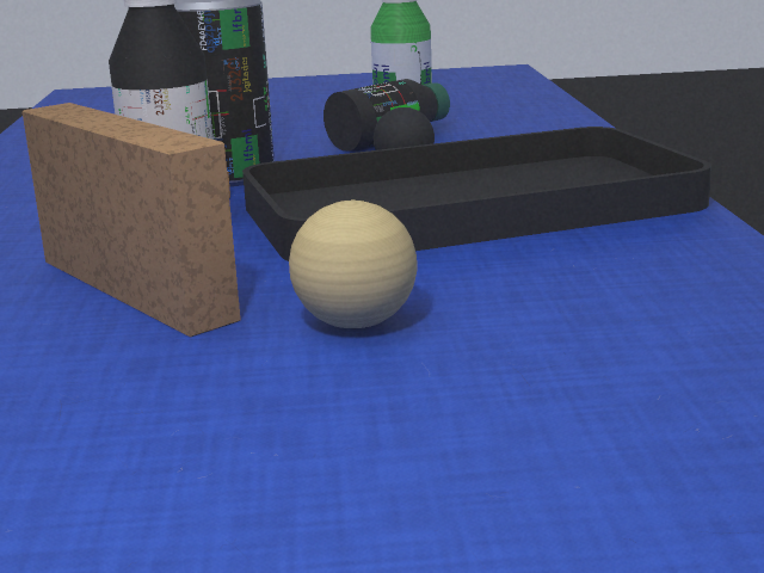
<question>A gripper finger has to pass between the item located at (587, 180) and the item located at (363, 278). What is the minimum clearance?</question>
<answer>61 millimetres.</answer>
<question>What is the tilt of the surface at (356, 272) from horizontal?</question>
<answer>77°.</answer>
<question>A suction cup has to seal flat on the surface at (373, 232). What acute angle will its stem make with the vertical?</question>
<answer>45°.</answer>
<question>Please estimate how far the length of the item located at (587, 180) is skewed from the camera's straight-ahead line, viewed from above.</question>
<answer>73°.</answer>
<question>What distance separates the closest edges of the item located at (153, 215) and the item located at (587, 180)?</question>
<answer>67 millimetres.</answer>
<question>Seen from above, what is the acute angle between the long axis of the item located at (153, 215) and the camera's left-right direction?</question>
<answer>50°.</answer>
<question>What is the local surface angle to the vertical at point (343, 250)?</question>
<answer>30°.</answer>
